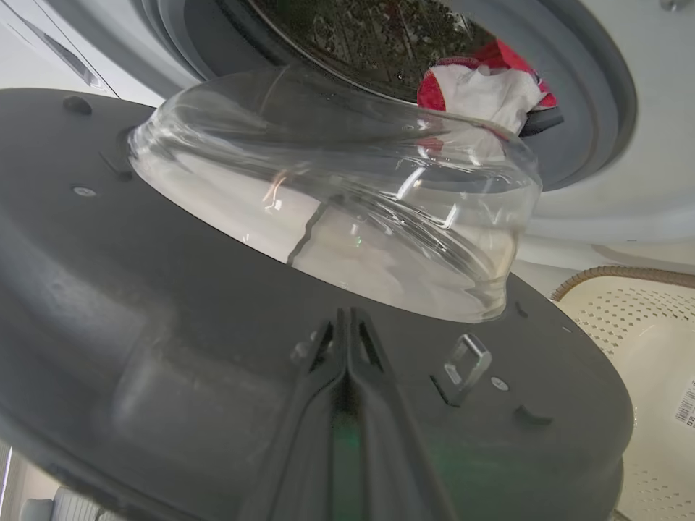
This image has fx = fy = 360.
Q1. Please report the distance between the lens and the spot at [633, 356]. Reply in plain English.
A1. Approximately 39.6 centimeters.

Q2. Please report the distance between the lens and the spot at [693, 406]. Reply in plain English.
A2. Approximately 40.2 centimeters.

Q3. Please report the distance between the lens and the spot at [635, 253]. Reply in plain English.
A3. Approximately 38.6 centimeters.

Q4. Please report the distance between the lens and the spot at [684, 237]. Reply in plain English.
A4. Approximately 30.5 centimeters.

